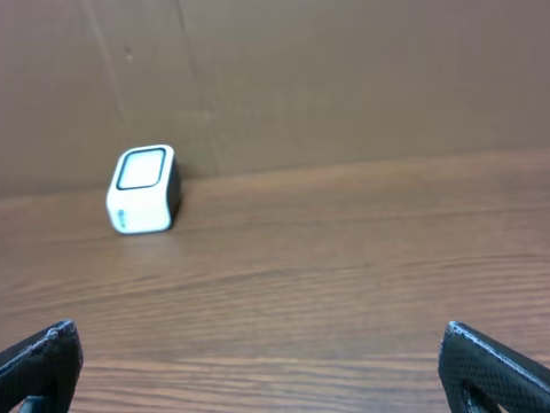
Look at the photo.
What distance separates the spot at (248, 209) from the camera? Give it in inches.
About 22.3 in
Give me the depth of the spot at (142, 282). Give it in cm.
About 45.7 cm
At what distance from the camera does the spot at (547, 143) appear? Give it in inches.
About 23.8 in
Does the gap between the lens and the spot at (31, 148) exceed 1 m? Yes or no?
No
